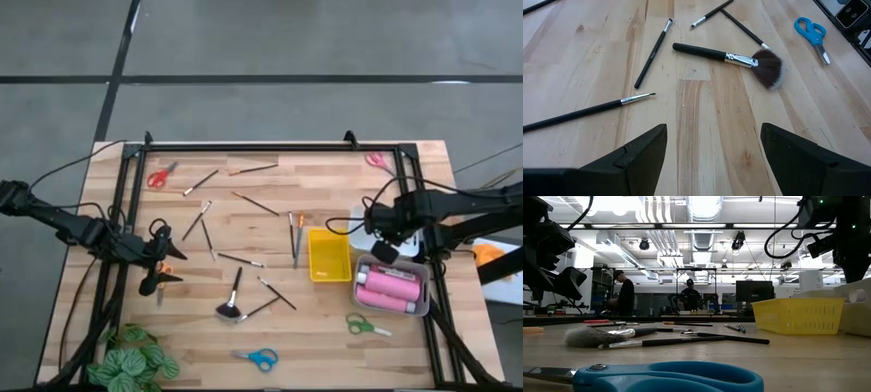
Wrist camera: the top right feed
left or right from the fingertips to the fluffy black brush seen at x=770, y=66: Right.
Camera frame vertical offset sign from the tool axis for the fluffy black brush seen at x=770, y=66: Up.
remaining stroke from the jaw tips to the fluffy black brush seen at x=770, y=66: 131 millimeters.
